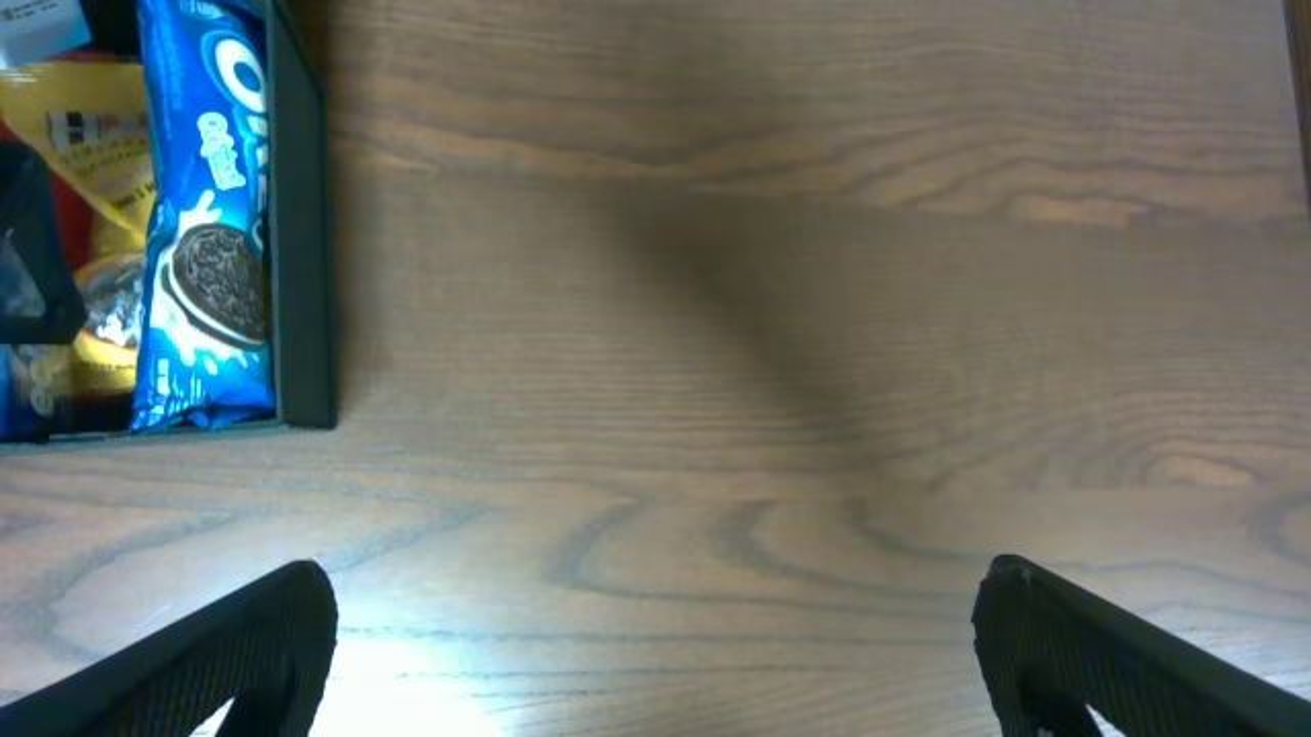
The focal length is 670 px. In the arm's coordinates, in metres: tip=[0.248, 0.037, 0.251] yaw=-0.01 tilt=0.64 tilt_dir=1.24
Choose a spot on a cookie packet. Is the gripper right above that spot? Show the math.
Cookie packet: at (201, 367)
Going straight down, the gripper lands at: (536, 515)
Gap right in the picture ≈ -0.125 m
Gap up in the picture ≈ 0.056 m
Picture right, in the arm's axes = (cos(yaw), sin(yaw)) = (cos(-0.01), sin(-0.01)) = (1.000, -0.010)
Picture up, in the arm's axes = (-sin(yaw), cos(yaw)) = (0.010, 1.000)
Move = gap right × picture right + gap up × picture up = -0.125 × (1.000, -0.010) + 0.056 × (0.010, 1.000) = (-0.124, 0.057) m
New position = tip + move = (0.248, 0.037) + (-0.124, 0.057) = (0.124, 0.094) m
Length of the move = √((-0.124)² + 0.057²) = 0.136 m
Lined up (within 0.02 m)? 0.136 ≥ 0.02, so no
